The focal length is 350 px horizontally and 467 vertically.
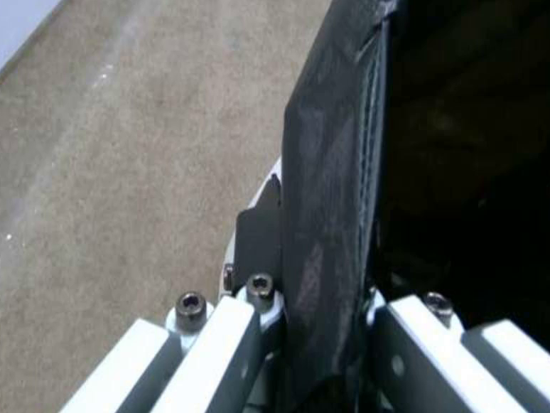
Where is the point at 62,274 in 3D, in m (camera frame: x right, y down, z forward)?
(-0.274, 0.065, 0.426)

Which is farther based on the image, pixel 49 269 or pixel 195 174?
pixel 195 174

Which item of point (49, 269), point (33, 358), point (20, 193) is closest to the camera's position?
point (33, 358)

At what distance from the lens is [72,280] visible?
424 mm

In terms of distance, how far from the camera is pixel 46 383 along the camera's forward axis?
1.179 ft

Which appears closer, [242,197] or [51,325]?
[51,325]

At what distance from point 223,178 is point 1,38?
1.472 ft

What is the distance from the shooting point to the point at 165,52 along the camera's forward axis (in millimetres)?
712

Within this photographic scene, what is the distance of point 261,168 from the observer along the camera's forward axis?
575 millimetres

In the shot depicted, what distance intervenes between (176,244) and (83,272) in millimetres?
121

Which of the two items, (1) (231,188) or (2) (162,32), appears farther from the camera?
(2) (162,32)

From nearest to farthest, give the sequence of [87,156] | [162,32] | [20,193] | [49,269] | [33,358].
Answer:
1. [33,358]
2. [49,269]
3. [20,193]
4. [87,156]
5. [162,32]

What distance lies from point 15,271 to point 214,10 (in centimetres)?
62.5

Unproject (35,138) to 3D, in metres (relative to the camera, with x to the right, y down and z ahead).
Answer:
(-0.390, -0.083, 0.535)

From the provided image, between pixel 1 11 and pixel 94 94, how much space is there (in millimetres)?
188

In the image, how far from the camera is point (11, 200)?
469 mm

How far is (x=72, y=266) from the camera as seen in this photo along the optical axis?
1.420 ft

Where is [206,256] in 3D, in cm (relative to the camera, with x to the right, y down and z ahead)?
(-9.5, 5.2, 47.1)

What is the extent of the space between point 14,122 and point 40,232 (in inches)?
7.91

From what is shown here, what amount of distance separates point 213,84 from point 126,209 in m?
0.28

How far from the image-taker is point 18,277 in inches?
16.29

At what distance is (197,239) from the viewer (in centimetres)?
48.4

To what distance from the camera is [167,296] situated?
432mm
